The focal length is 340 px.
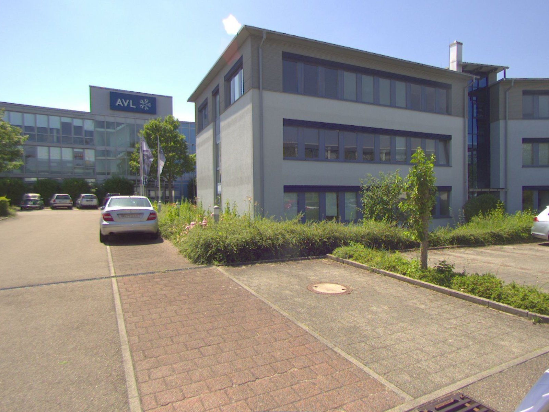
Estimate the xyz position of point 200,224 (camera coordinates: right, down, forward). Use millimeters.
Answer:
(-2115, 508, 9818)

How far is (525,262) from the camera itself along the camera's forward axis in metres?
8.15

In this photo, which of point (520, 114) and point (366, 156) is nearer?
point (366, 156)

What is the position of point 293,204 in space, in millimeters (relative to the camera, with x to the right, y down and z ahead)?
(954, -59, 17261)

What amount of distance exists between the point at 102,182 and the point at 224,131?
2821 centimetres

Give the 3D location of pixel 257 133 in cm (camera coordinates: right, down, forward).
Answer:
(-78, -330, 1616)

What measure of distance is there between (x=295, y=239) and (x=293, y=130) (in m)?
10.1

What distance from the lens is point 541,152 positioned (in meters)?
23.0

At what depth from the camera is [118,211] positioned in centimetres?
1050

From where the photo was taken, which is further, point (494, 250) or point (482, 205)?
point (482, 205)

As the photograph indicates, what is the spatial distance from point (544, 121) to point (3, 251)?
29.9 metres

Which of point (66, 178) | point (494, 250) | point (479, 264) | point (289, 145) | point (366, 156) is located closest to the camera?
point (479, 264)

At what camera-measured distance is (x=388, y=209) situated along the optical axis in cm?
1194

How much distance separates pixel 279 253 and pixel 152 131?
35036 mm

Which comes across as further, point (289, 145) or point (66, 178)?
point (66, 178)

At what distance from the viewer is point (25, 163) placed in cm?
3993

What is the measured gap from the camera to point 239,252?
7.52 m

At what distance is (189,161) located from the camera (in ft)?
129

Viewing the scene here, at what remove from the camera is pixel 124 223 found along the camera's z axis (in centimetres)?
1045

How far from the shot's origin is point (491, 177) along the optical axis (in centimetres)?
2389

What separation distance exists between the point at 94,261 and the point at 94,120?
4244 cm

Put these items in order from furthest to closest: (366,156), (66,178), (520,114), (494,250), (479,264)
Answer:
(66,178), (520,114), (366,156), (494,250), (479,264)

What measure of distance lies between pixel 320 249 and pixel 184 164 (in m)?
33.2
